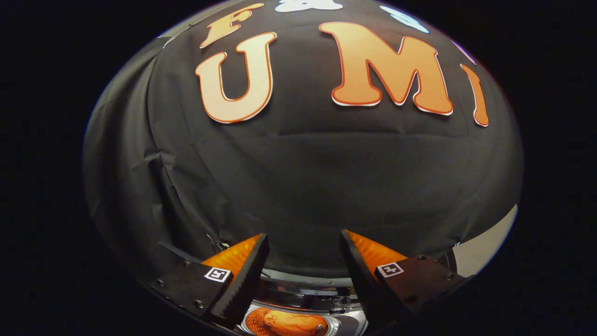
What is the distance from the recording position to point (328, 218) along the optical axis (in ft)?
1.821

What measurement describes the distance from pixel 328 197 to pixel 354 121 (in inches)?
11.50

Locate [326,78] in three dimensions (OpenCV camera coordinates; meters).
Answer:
(0.062, -0.294, 0.329)

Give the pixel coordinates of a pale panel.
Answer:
(482, 250)

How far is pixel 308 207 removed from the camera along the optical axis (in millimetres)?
555

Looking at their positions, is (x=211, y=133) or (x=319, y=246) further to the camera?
(x=319, y=246)

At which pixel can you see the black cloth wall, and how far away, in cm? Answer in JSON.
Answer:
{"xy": [298, 177], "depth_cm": 50.8}

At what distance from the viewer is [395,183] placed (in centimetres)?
43.6

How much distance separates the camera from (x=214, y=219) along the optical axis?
694 millimetres

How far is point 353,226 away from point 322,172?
0.934 feet

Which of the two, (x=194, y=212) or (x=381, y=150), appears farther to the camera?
(x=194, y=212)

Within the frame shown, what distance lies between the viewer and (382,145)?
1.284ft

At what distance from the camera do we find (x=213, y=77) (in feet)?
1.243

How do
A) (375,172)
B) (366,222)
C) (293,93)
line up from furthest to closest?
(366,222) > (375,172) > (293,93)

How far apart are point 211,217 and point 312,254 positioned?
1.861 ft

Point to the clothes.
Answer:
(291, 323)

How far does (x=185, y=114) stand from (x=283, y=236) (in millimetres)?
792

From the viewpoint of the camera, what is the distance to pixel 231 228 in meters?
0.708

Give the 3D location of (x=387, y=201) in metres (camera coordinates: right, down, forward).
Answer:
(0.293, 0.109, 0.468)

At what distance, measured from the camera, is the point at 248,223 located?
68.6cm

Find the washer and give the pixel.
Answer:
(303, 291)
